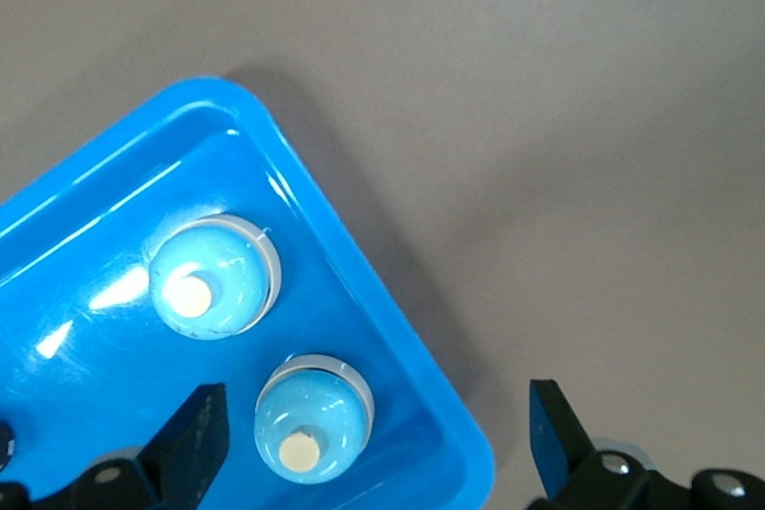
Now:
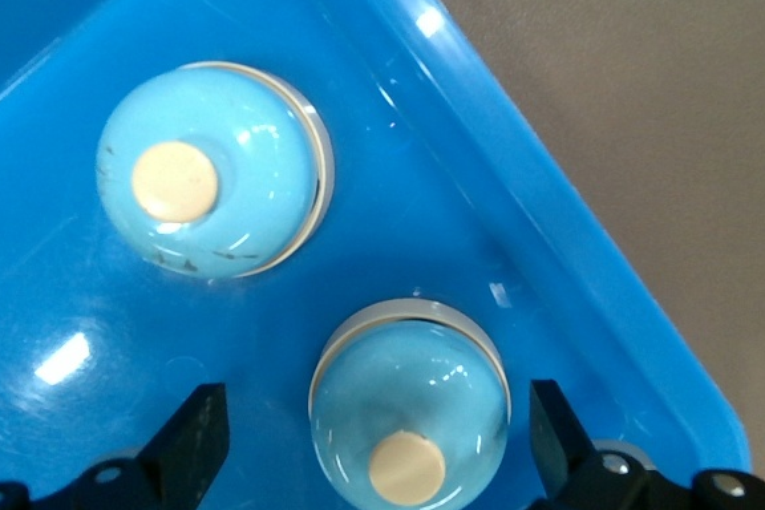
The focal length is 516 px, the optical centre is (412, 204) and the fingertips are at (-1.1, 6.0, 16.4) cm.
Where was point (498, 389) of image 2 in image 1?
[361, 414]
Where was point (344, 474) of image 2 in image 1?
[269, 453]
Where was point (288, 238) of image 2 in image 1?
[249, 320]
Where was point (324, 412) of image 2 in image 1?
[261, 418]
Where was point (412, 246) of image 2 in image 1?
[323, 324]
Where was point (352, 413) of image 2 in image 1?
[276, 420]
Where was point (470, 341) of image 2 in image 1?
[349, 385]
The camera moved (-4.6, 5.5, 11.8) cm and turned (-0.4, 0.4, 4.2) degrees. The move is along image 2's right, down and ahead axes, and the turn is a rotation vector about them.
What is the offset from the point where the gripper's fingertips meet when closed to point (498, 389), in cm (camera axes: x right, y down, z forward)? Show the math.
In image 1: (361, 414)
Lens distortion: small
Without the rotation = (361, 414) rotated by (0.4, -0.4, -4.2) degrees = (373, 413)
Parallax in x = 373 - 498 = -125 px
Pixels from centre = 373 - 412 = -39 px
Depth = (focal length * move right - pixels from centre * move ahead) / parallax = (516 * (-4.6) - (-39) * 11.8) / (-125) = (-2373.6 - (-460.2)) / (-125) = -1913.4 / (-125) = 15.3 cm
Right of the camera = (x - centre x) * depth / focal length = (498 - 412) * 15.3 / 516 = 2.5 cm
Down from the camera = (y - centre y) * depth / focal length = (389 - 204) * 15.3 / 516 = 5.5 cm
Offset = (right, down, depth) - fingertips = (2.5, 5.5, 15.3) - (-1.1, 6.0, 16.4) = (3.6, -0.5, -1.1) cm
Would closing now pinch that exact spot? maybe
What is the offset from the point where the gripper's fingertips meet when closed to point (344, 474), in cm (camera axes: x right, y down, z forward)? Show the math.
In image 1: (269, 453)
Lens distortion: small
Without the rotation = (269, 453) rotated by (0.4, -0.4, -4.2) degrees = (284, 459)
Parallax in x = 284 - 344 = -60 px
Pixels from centre = 284 - 412 = -128 px
Depth = (focal length * move right - pixels from centre * move ahead) / parallax = (516 * (-4.6) - (-128) * 11.8) / (-60) = (-2373.6 - (-1510.4)) / (-60) = -863.2 / (-60) = 14.4 cm
Right of the camera = (x - centre x) * depth / focal length = (344 - 412) * 14.4 / 516 = -1.9 cm
Down from the camera = (y - centre y) * depth / focal length = (474 - 204) * 14.4 / 516 = 7.5 cm
Offset = (right, down, depth) - fingertips = (-1.9, 7.5, 14.4) - (-1.1, 6.0, 16.4) = (-0.8, 1.5, -2.0) cm
Would closing now pinch that exact spot? maybe
